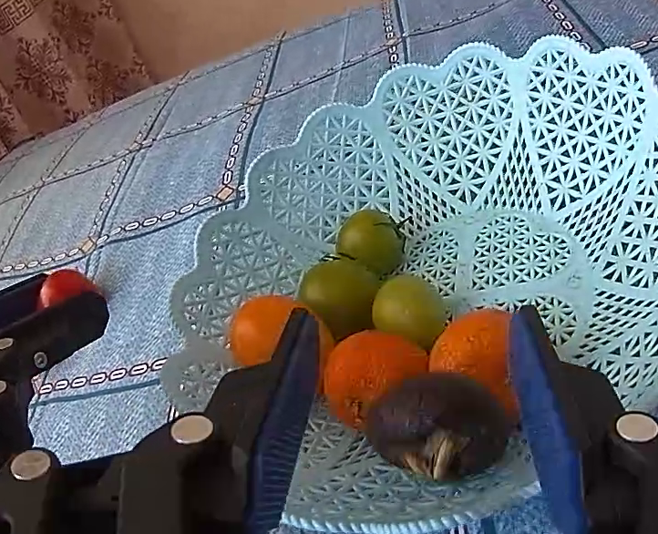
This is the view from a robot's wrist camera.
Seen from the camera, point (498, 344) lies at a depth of 16.7cm.
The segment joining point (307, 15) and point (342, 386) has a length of 113.2cm.
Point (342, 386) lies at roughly 18.9cm from the camera.
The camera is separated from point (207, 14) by 116.7cm.
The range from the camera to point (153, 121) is 52.2cm.
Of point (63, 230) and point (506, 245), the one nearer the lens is point (506, 245).
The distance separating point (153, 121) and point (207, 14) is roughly 78.1cm.
